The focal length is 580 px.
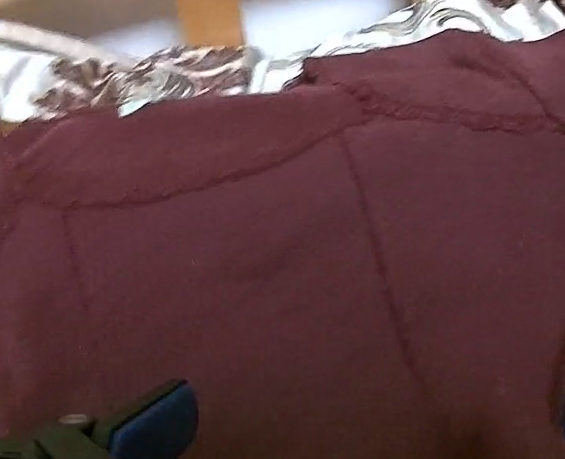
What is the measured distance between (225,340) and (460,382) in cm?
8.8

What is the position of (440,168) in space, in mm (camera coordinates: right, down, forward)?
(68, -27, 240)

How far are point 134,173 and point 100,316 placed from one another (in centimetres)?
7.7

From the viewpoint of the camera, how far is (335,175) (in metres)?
0.25

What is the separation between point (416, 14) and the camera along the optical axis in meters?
0.39

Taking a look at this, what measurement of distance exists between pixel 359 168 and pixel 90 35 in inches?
11.14

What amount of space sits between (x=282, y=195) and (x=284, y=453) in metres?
0.11

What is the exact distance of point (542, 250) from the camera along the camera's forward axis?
0.20 metres

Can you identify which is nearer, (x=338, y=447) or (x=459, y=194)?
(x=338, y=447)

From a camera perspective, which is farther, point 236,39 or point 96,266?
point 236,39

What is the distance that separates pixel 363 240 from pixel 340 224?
0.042 feet

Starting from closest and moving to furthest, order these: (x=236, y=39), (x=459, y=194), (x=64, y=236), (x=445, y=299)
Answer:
1. (x=445, y=299)
2. (x=459, y=194)
3. (x=64, y=236)
4. (x=236, y=39)

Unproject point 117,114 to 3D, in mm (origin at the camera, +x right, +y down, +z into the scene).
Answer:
(-97, -66, 319)

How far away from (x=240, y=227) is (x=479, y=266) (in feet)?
0.33

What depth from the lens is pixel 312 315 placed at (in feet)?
0.70

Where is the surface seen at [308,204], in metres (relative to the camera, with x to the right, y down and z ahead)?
(0.011, -0.011, 0.243)

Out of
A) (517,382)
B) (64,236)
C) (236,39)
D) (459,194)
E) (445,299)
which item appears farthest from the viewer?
(236,39)

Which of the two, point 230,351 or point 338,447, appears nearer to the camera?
point 338,447

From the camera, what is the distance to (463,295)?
201 millimetres

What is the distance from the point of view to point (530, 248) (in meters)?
0.20

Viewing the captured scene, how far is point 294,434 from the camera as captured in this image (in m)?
0.19

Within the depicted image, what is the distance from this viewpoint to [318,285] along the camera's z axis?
0.22 meters

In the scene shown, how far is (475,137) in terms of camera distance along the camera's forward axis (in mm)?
246
